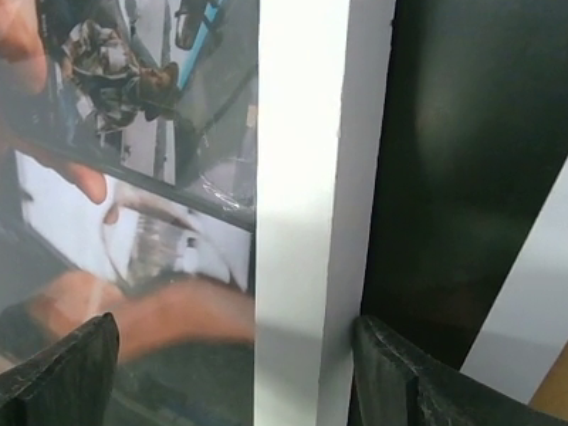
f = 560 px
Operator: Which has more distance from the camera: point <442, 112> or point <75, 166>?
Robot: point <75, 166>
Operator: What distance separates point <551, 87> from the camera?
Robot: 10.7 centimeters
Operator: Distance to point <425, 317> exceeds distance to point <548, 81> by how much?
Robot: 3.0 centimeters
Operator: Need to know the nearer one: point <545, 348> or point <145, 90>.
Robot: point <545, 348>
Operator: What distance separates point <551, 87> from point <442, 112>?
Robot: 2.1 centimeters
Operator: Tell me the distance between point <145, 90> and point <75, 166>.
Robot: 5.0 centimeters
